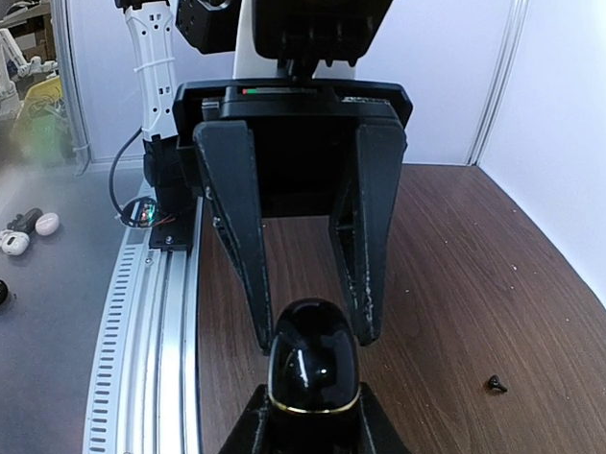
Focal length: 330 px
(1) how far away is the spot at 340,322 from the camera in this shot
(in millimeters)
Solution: 83
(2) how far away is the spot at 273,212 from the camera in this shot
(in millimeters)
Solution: 159
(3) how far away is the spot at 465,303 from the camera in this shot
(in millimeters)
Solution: 432
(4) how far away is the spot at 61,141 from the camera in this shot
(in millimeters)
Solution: 610
